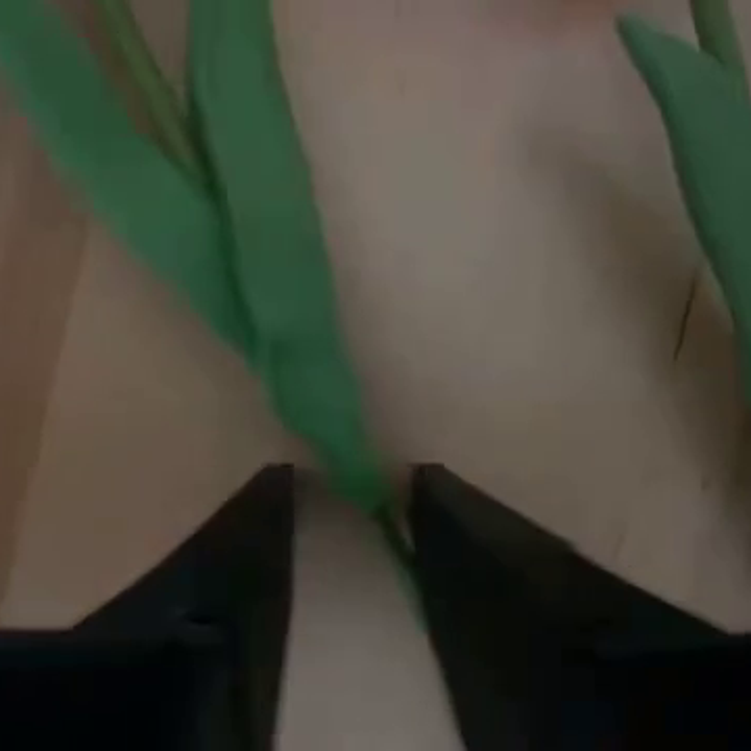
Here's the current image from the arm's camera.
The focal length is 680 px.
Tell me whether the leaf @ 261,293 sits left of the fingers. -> Yes.
